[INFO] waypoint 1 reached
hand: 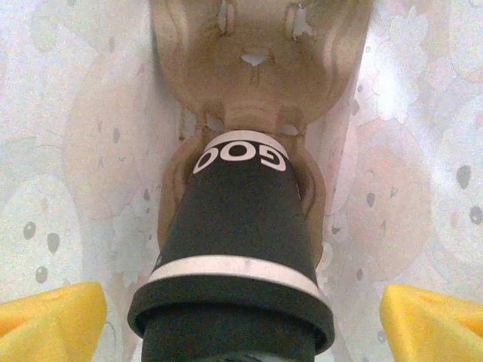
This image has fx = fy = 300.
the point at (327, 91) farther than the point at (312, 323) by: 6.0 centimeters.
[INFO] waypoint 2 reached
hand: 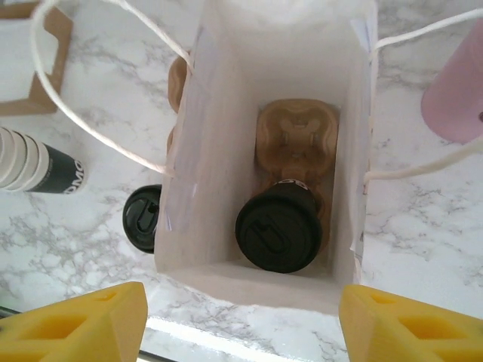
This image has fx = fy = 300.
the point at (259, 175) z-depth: 42.3 centimeters.
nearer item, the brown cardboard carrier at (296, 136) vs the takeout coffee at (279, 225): The takeout coffee.
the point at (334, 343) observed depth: 38.1 centimeters.
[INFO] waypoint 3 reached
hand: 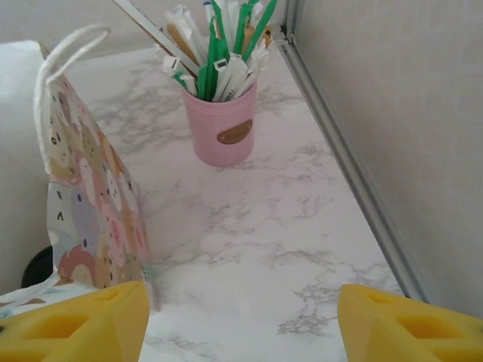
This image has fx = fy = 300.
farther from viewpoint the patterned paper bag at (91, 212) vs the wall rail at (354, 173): The wall rail.
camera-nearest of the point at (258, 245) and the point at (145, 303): The point at (145, 303).
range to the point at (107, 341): 6.8 centimeters.
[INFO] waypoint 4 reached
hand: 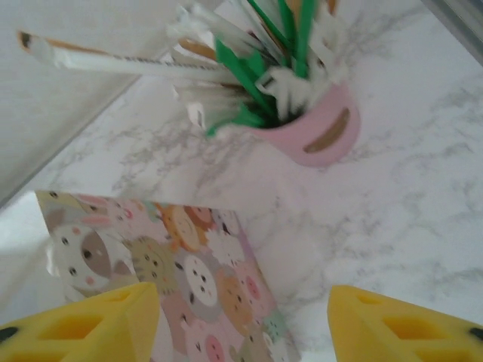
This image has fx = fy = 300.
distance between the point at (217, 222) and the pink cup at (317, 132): 17.1 centimeters.
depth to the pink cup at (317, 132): 27.0 centimeters.
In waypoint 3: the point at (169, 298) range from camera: 40.8 centimeters.
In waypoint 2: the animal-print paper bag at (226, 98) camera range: 28.0 centimeters.
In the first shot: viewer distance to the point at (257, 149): 16.7 centimeters.
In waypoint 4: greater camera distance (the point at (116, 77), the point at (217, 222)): The point at (116, 77).
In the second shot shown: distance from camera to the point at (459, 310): 35.6 centimeters.
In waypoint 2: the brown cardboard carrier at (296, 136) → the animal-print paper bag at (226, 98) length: 17.2 centimeters.
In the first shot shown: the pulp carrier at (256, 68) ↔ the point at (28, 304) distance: 16.5 centimeters.
